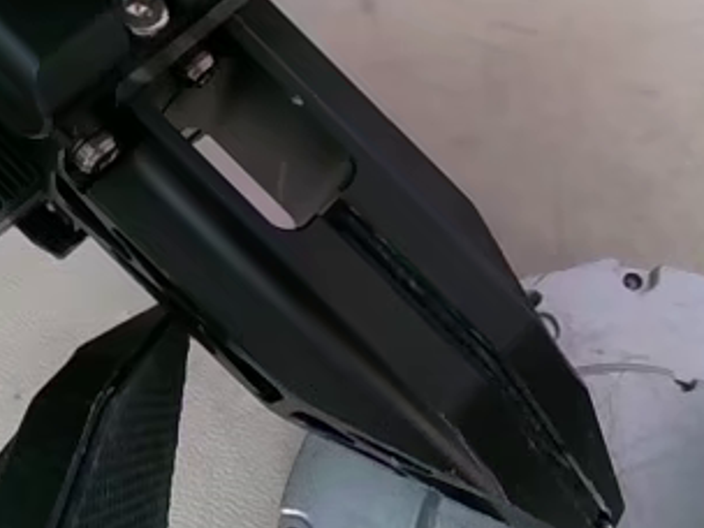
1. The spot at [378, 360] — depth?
approximately 0.093 m
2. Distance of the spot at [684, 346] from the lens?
approximately 0.126 m
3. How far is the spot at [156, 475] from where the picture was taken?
approximately 0.089 m
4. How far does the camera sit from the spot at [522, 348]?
approximately 0.098 m
